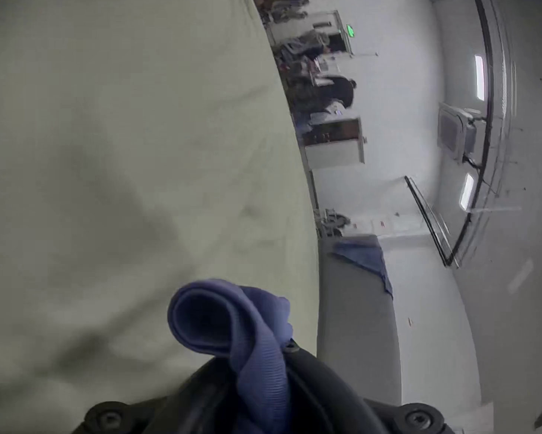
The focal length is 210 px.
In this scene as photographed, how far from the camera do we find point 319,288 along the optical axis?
1.392m

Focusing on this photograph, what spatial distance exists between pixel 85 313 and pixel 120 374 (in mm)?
55

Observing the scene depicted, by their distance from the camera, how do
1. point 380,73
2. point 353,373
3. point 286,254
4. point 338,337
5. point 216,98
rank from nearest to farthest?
point 216,98 < point 286,254 < point 353,373 < point 338,337 < point 380,73

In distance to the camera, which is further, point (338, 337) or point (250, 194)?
point (338, 337)

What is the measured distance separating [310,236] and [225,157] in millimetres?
1015

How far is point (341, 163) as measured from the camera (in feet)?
24.035

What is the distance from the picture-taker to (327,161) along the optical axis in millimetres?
7386

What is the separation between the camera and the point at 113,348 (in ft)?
0.336

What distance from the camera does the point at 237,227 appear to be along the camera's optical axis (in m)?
0.323

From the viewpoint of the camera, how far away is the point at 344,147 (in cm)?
693.3

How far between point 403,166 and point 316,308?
7.731 metres

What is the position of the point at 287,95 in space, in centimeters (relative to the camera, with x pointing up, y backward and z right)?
(244.3, -383.4, 33.4)

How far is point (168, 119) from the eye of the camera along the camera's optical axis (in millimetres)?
195

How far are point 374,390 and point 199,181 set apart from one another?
1266 mm

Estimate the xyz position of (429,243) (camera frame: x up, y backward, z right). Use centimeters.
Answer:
(-89.0, -714.8, 654.8)

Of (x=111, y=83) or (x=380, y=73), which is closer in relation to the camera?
(x=111, y=83)

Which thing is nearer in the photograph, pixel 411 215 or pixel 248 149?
pixel 248 149

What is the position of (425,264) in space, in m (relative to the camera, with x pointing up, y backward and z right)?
(-1.647, -6.649, 5.978)

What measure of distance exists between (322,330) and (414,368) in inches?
237.59

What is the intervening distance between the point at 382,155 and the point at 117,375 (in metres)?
8.204

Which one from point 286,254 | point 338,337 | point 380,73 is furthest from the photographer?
point 380,73

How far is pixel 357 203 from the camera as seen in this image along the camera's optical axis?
8224mm

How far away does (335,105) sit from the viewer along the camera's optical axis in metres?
6.094
